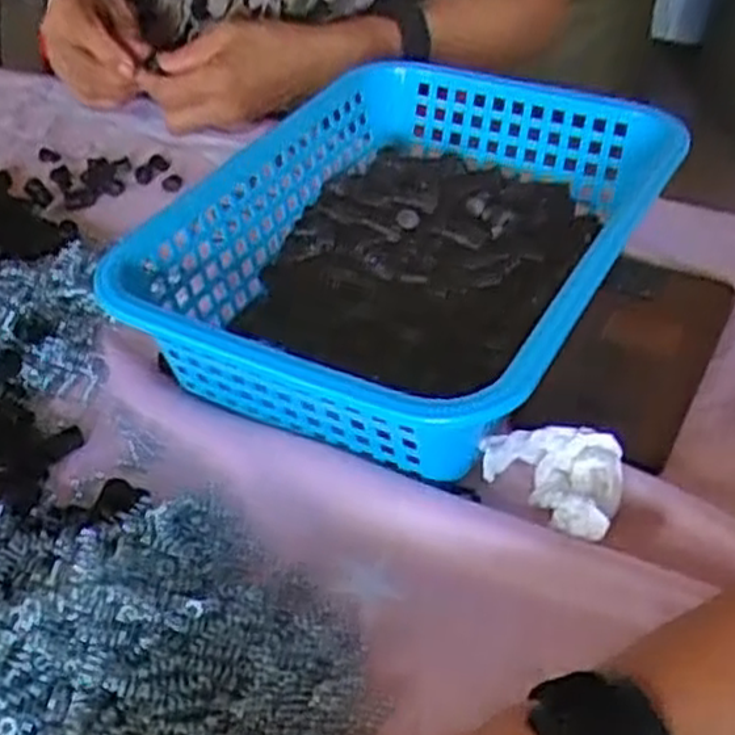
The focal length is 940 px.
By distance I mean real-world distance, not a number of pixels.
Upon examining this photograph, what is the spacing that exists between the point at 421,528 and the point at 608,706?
136mm

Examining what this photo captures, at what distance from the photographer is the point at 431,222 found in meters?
0.530

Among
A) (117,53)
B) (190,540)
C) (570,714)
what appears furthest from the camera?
(117,53)

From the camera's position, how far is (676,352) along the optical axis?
0.527 m

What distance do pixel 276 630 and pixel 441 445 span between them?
0.110m

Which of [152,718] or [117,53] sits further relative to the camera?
[117,53]

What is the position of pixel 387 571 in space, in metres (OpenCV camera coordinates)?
(0.009, 0.089, 0.408)

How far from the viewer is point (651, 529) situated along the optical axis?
41.2 centimetres

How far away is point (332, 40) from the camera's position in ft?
2.323

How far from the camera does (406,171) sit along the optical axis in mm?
577

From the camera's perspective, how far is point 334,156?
59.9 centimetres

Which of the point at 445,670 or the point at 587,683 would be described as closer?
the point at 587,683

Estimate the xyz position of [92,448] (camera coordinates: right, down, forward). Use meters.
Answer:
(-0.139, 0.041, 0.472)

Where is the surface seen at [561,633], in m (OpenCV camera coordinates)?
(0.079, 0.108, 0.380)

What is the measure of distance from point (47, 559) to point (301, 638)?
11.6cm

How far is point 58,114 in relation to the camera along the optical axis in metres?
0.753

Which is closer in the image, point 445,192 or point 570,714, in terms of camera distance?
point 570,714

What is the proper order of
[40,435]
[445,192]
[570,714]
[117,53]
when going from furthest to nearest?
[117,53] → [445,192] → [40,435] → [570,714]

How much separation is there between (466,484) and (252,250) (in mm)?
196

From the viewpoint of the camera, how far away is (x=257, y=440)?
0.464 metres

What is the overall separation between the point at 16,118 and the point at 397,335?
43.5cm

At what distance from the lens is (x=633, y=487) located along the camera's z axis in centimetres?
42.3

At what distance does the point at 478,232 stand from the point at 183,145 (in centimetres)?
29.2
